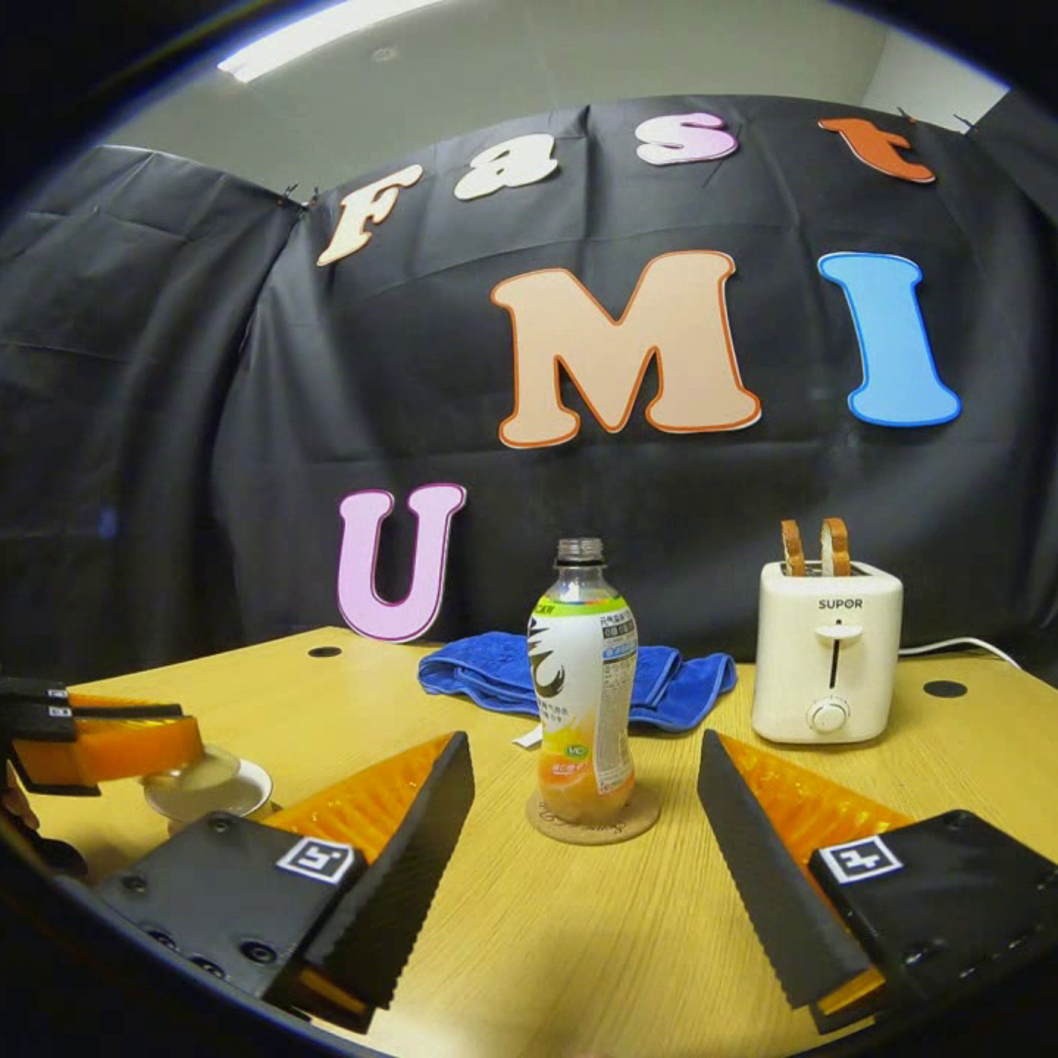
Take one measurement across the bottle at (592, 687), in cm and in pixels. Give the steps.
Physical span ≈ 6.3 cm
Opposite edges: (533, 689), (633, 686)
Span in pixels = √((633 - 533)² + (689 - 686)²) = 100 px
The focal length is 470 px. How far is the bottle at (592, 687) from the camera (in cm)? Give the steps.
Distance from the camera = focal length · physical span / span in pixels = 470 · 6.3 / 100 = 29.6 cm
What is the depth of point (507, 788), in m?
0.331
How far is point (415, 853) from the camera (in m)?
0.077
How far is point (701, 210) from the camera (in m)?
0.634
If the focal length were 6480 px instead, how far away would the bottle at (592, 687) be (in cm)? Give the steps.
Distance from the camera = focal length · physical span / span in pixels = 6480 · 6.3 / 100 = 408.2 cm
